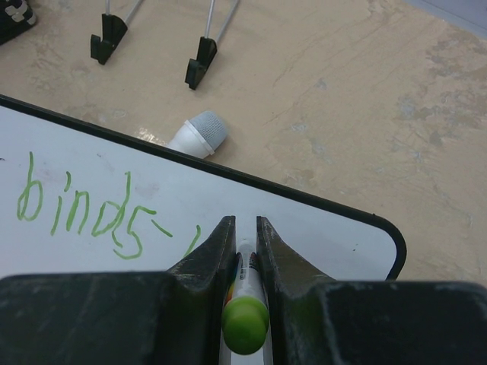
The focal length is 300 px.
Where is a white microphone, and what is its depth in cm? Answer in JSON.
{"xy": [202, 133], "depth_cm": 33.7}
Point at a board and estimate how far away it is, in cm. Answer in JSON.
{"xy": [97, 199], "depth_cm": 19.8}
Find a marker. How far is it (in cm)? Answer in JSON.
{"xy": [246, 313], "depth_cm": 7.6}
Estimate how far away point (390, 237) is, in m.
0.189
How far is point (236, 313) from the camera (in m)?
0.077
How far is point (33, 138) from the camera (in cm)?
19.1
